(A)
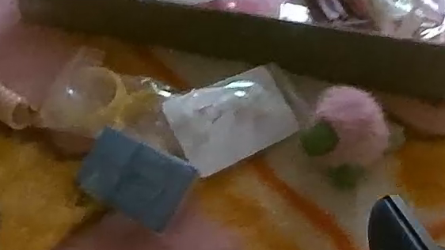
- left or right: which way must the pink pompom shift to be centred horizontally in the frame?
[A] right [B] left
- B
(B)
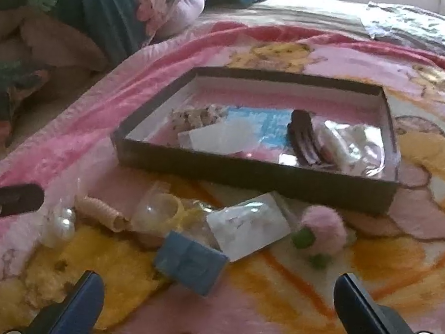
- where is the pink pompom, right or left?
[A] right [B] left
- A
